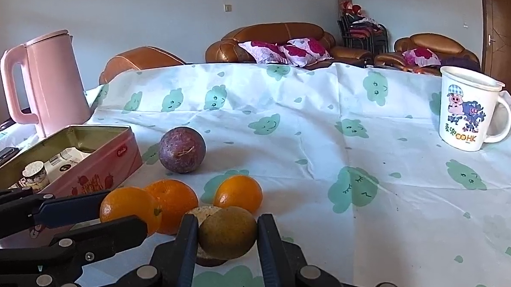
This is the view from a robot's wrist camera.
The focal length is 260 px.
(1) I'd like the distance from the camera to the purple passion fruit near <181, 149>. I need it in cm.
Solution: The depth is 25.9 cm.
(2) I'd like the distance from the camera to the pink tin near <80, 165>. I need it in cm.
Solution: The depth is 22.8 cm.
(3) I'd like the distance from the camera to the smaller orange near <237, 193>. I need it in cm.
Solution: The depth is 19.8 cm.
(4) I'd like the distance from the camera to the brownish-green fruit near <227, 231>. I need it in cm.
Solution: The depth is 11.0 cm.
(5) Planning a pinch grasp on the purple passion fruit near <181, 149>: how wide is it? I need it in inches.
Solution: Looks like 1.9 in.
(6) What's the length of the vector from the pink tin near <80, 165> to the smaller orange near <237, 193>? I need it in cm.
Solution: Looks like 15.3 cm.
